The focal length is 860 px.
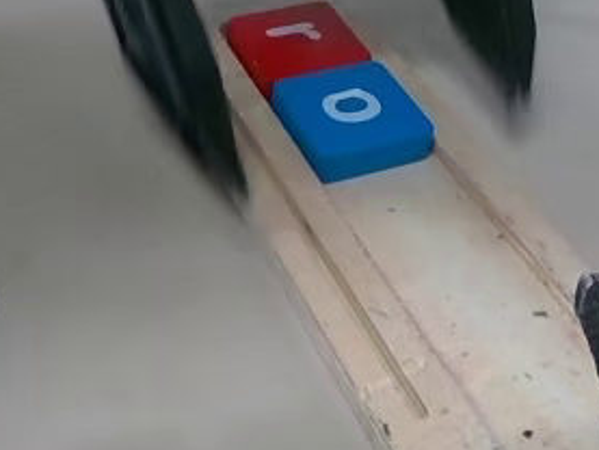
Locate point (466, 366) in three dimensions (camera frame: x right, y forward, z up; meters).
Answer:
(0.031, 0.167, -0.027)

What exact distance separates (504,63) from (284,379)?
0.10 metres

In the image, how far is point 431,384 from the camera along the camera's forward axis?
16.4 cm

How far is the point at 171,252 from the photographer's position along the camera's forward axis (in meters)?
0.18

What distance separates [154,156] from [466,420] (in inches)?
3.59

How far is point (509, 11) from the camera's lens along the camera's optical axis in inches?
8.35

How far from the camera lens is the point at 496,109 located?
0.22 meters

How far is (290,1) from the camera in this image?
9.81 inches

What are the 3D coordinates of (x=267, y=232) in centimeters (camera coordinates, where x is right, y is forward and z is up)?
(-0.7, 18.7, -0.2)

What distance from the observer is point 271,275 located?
179mm

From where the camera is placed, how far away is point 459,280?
0.596ft

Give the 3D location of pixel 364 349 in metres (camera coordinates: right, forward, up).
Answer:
(0.012, 0.168, -0.024)

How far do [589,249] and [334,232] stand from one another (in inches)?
2.11

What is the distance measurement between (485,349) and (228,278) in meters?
0.05

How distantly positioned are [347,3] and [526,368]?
127 millimetres

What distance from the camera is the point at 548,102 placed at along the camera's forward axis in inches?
8.77

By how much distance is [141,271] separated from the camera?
177mm

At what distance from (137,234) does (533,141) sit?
0.10 metres
